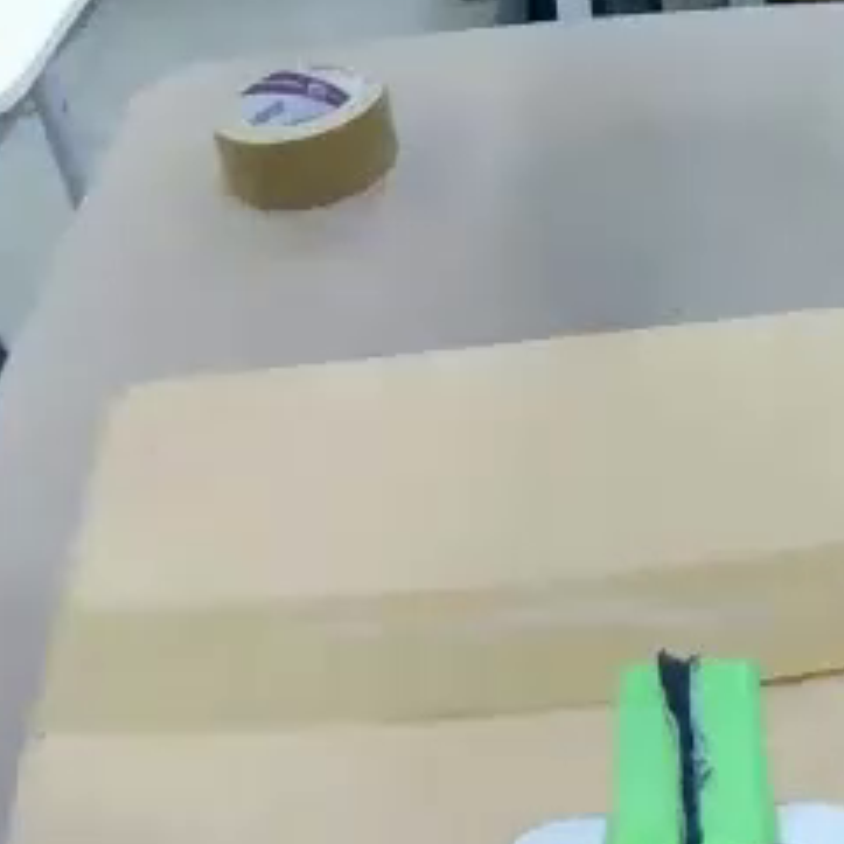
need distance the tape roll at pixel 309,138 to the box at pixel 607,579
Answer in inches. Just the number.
16.1

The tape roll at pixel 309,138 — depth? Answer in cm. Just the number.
70.2

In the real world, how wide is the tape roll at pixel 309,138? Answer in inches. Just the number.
4.0

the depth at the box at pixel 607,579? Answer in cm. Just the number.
38.7

